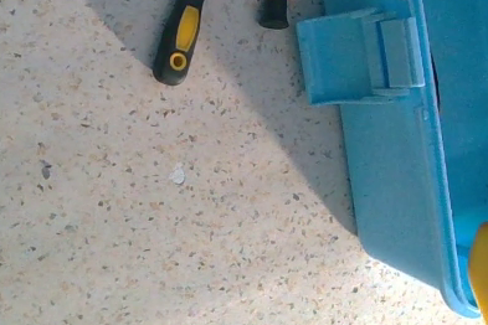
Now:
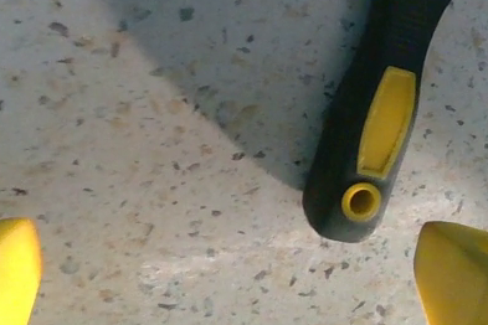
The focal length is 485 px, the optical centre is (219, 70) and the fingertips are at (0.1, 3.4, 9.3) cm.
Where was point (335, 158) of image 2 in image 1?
[166, 43]
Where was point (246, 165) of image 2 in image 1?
[126, 53]
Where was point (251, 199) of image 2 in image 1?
[129, 71]
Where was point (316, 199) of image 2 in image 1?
[158, 64]
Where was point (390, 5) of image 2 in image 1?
out of view
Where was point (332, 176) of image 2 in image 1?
[165, 50]
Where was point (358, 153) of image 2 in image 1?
[176, 39]
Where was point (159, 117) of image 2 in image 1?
[87, 26]
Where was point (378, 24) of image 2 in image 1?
out of view
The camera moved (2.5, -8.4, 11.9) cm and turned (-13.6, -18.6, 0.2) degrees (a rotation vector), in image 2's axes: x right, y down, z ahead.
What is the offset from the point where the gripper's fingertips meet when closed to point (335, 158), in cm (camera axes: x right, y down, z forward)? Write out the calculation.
Match in image 1: (166, 43)
Lens distortion: small
With the camera's turn undone = (166, 43) rotated by (13.6, 18.6, -0.2) degrees = (327, -79)
Parallax in y = -79 - 158 = -237 px
Pixels from centre = -79 - 70 = -149 px
Depth = (focal length * move down - pixels from centre * move ahead) / parallax = (485 * (-8.4) - (-149) * 11.9) / (-237) = (-4074 - (-1773.1)) / (-237) = -2300.9 / (-237) = 9.7 cm
Right of the camera = (x - centre x) * depth / focal length = (335 - 219) * 9.7 / 485 = 2.3 cm
Down from the camera = (y - centre y) * depth / focal length = (158 - 70) * 9.7 / 485 = 1.8 cm
Offset = (right, down, depth) - fingertips = (2.3, 1.8, 9.7) - (0.1, 3.4, 9.3) = (2.2, -1.6, 0.4) cm
Between the fingers? maybe
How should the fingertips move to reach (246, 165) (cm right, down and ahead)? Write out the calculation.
Match in image 1: (126, 53)
Lens distortion: small
With the camera's turn undone = (126, 53) rotated by (13.6, 18.6, -0.2) degrees = (285, -66)
Parallax in y = -66 - 165 = -231 px
Pixels from centre = -66 - 70 = -136 px
Depth = (focal length * move down - pixels from centre * move ahead) / parallax = (485 * (-8.4) - (-136) * 11.9) / (-231) = (-4074 - (-1618.4)) / (-231) = -2455.6 / (-231) = 10.6 cm
Right of the camera = (x - centre x) * depth / focal length = (246 - 219) * 10.6 / 485 = 0.6 cm
Down from the camera = (y - centre y) * depth / focal length = (165 - 70) * 10.6 / 485 = 2.1 cm
Offset = (right, down, depth) - fingertips = (0.6, 2.1, 10.6) - (0.1, 3.4, 9.3) = (0.5, -1.3, 1.3) cm
Between the fingers? no
